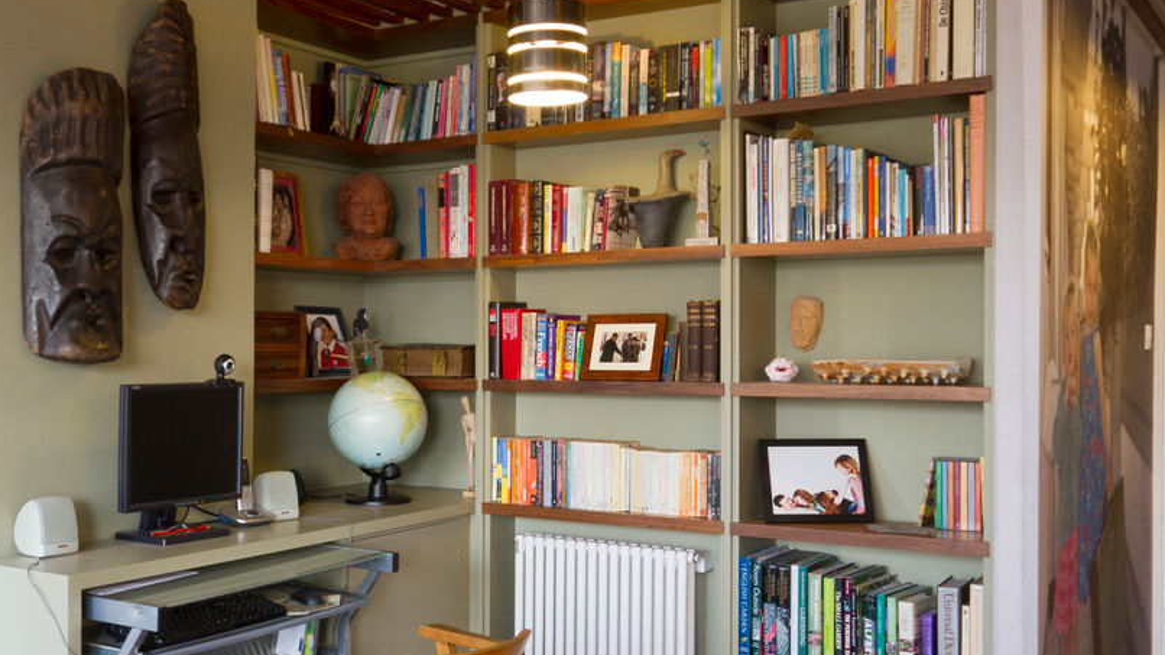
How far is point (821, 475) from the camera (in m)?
4.051
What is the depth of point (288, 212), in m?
4.383
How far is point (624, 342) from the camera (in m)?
4.230
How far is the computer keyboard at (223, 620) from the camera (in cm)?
332.3
